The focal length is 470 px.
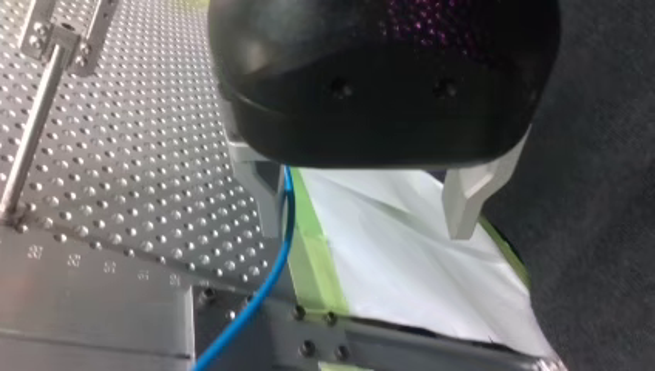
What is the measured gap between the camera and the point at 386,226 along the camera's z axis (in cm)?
56.0

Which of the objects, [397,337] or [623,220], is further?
[623,220]

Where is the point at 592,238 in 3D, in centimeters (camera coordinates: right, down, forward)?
(31.0, 4.6, 56.3)

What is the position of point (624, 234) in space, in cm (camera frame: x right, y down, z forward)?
(31.9, 3.7, 51.5)

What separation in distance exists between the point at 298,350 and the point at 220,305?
62 mm

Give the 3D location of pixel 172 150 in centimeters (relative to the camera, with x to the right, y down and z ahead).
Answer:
(-14.1, -4.3, 41.4)

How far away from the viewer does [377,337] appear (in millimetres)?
384

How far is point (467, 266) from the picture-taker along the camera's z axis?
622 mm

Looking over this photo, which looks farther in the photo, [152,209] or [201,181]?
[201,181]

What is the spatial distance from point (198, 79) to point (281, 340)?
363 mm

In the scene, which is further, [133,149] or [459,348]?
[459,348]

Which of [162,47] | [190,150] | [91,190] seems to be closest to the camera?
[91,190]

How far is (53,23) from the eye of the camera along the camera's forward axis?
21.4 centimetres

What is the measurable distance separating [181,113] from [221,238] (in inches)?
6.90

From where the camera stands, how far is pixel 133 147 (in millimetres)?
389

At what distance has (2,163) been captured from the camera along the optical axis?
29.7 cm

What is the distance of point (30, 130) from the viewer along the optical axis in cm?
24.0

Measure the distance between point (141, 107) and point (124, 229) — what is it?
17.0cm

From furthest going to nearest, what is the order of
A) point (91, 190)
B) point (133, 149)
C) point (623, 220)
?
1. point (623, 220)
2. point (133, 149)
3. point (91, 190)

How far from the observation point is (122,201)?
13.10 inches

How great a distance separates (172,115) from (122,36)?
5.89 inches

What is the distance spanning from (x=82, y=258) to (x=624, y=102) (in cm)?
57.6

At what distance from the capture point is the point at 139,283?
28.6cm
